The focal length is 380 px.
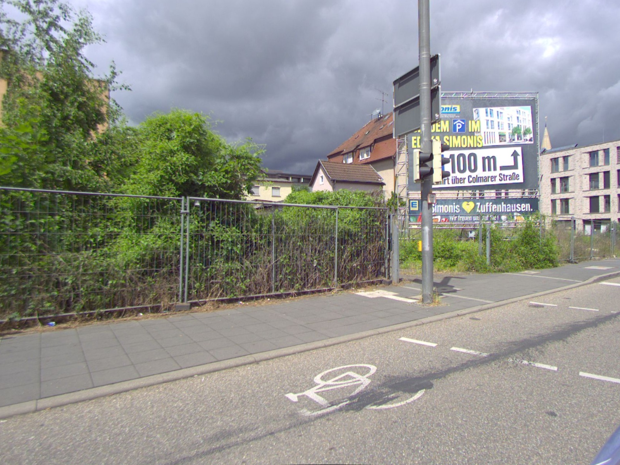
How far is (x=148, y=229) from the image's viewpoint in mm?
7530

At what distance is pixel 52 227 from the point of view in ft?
24.7

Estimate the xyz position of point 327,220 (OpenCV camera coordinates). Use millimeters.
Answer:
(417, -271, 9217)

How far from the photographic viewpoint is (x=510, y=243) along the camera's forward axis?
14.5 meters

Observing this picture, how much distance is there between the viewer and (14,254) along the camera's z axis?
19.4ft

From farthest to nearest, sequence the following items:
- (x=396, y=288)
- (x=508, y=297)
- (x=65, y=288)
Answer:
(x=396, y=288) → (x=508, y=297) → (x=65, y=288)

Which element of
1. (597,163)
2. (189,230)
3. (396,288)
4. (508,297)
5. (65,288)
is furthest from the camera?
(597,163)

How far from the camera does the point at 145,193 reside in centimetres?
749

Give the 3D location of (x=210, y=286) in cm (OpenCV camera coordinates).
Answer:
(-190, 100, 747)

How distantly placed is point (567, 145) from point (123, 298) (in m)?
71.3

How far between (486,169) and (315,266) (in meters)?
11.8

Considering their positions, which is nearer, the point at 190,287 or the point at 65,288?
the point at 65,288

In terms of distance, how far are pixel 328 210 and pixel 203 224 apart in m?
3.73

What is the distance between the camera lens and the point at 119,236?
7.53 meters

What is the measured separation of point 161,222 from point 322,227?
3.52 meters

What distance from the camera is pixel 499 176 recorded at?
55.3 ft

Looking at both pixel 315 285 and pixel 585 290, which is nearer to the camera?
pixel 315 285

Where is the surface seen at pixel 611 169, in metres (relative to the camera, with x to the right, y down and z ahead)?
(43.97, -8.76, 53.88)

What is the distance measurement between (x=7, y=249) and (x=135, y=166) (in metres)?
3.39

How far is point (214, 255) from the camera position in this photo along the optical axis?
301 inches

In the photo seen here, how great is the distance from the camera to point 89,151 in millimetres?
8064

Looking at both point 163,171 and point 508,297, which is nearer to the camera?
point 163,171

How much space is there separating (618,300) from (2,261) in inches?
446
